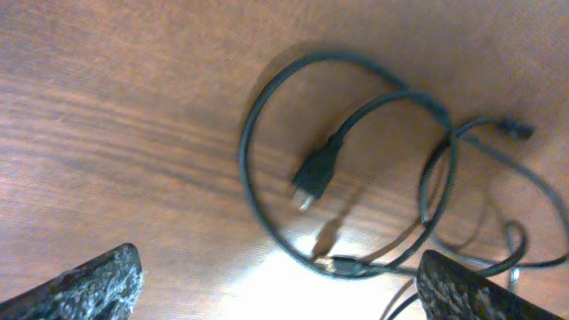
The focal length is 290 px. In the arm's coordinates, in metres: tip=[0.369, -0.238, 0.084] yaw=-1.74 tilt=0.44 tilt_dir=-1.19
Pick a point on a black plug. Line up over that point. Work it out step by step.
Black plug: pixel (313, 174)
Where the gripper would land: (227, 181)
Offset right in the image ≈ 0.056 m
Offset up in the image ≈ 0.001 m
Image right, in the arm's axes = (cos(yaw), sin(yaw)) = (cos(-1.74), sin(-1.74)) = (-0.168, -0.986)
Image up, in the arm's axes = (-sin(yaw), cos(yaw)) = (0.986, -0.168)
Move = offset right × image right + offset up × image up = 0.056 × (-0.168, -0.986) + 0.001 × (0.986, -0.168) = (-0.008, -0.055) m
Target = tip + move = (0.369, -0.238) + (-0.008, -0.055) = (0.361, -0.293) m
Length of the move = √((-0.008)² + (-0.055)²) = 0.056 m
Lined up already (within 0.02 m)? 0.056 ≥ 0.02, so no
